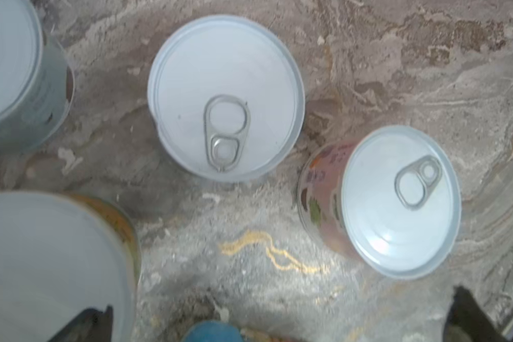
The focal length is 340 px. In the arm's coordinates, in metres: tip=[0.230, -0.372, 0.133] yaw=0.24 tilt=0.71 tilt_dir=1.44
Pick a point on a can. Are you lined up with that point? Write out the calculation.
Can: pixel (379, 203)
Spot straight below the gripper: (208, 255)
Error right in the image ≈ 0.081 m
Error up in the image ≈ 0.030 m
Image right, in the arm's axes = (cos(yaw), sin(yaw)) = (cos(0.24), sin(0.24)) = (0.971, 0.238)
Image up, in the arm's axes = (-sin(yaw), cos(yaw)) = (-0.238, 0.971)
Move = error right × image right + error up × image up = 0.081 × (0.971, 0.238) + 0.030 × (-0.238, 0.971) = (0.072, 0.048) m
Target = tip + move = (0.230, -0.372) + (0.072, 0.048) = (0.302, -0.324) m
Length of the move = √(0.072² + 0.048²) = 0.087 m
Lined up (within 0.02 m)? 0.087 ≥ 0.02, so no
